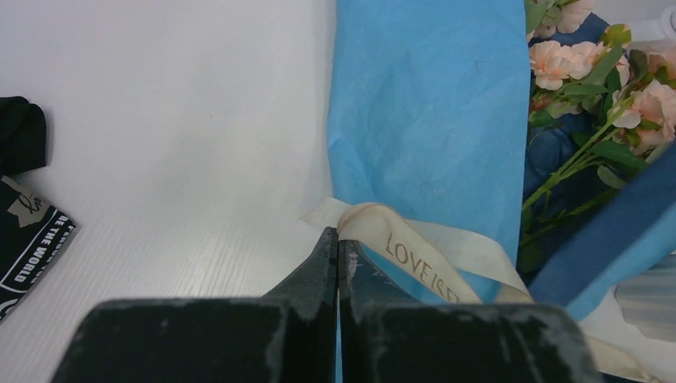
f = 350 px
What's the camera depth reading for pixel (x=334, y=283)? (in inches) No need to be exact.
4 inches
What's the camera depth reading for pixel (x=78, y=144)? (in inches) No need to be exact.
12 inches
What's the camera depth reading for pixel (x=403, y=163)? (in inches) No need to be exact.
11 inches
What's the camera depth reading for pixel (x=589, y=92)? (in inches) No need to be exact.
13 inches
